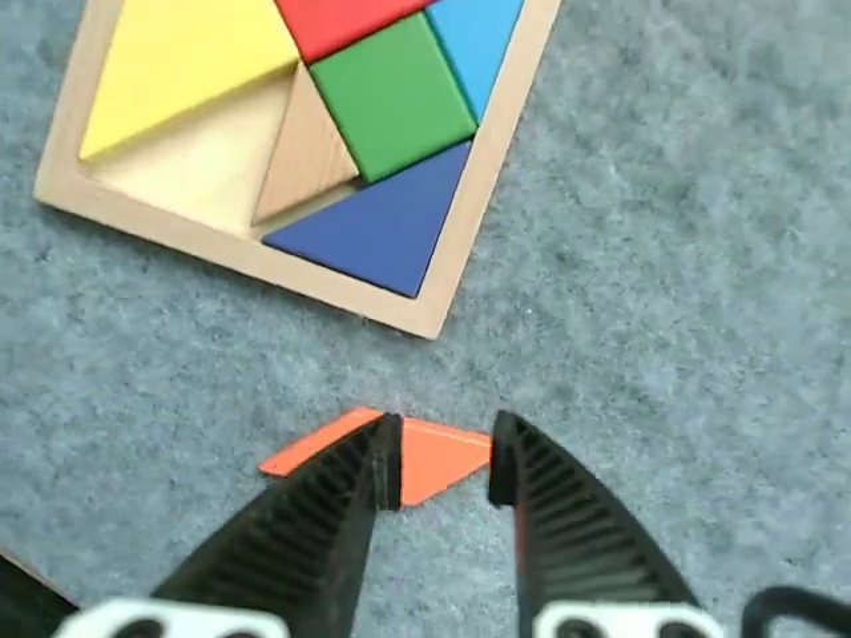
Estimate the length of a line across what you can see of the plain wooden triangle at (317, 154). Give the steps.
Physical size ≈ 2.3 cm
Opposite edges: (276, 142), (355, 166)
Size in the image = sqrt((355 - 276)^2 + (166 - 142)^2) = 83 px
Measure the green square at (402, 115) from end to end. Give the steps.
Physical size ≈ 3.5 cm
Opposite edges: (364, 38), (424, 157)
Size in the image = sqrt((424 - 364)^2 + (157 - 38)^2) = 133 px
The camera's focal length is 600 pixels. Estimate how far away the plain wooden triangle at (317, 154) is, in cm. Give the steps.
Distance from the camera = focal length * physical size / size in the image = 600 * 2.3 / 83 = 16.6 cm
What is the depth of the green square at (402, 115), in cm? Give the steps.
Distance from the camera = focal length * physical size / size in the image = 600 * 3.5 / 133 = 15.8 cm
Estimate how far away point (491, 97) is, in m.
0.166
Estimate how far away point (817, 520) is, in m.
0.197
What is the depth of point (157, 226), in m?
0.168
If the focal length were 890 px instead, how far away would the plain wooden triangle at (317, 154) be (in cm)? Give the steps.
Distance from the camera = focal length * physical size / size in the image = 890 * 2.3 / 83 = 24.7 cm
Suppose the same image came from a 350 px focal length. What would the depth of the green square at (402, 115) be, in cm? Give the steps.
Distance from the camera = focal length * physical size / size in the image = 350 * 3.5 / 133 = 9.2 cm
